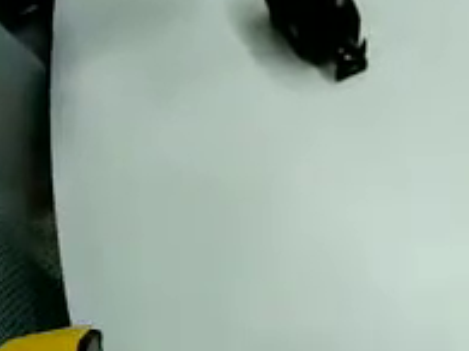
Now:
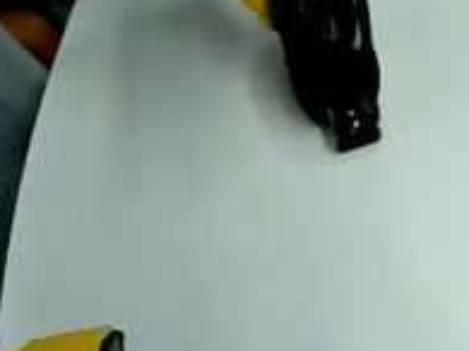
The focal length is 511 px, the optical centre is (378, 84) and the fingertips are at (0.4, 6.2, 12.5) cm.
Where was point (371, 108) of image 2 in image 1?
[357, 44]
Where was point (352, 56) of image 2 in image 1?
[336, 10]
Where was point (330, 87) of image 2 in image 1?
[323, 31]
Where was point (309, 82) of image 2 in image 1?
[303, 31]
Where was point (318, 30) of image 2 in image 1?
out of view
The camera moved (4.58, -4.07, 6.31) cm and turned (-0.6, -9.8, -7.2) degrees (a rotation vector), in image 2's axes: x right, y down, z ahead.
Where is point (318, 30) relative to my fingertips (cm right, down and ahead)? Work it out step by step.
In image 1: out of view, so can't triangulate
Estimated depth: about 25.1 cm
Right of the camera = (x - centre x) * depth / focal length = (318 - 378) * 25.1 / 511 = -2.9 cm
Down from the camera = (y - centre y) * depth / focal length = (30 - 84) * 25.1 / 511 = -2.7 cm
From the fingertips = (right, down, depth) - fingertips = (-2.9, -2.7, 25.1) - (0.4, 6.2, 12.5) = (-3.3, -8.9, 12.6) cm
Between the fingers? no
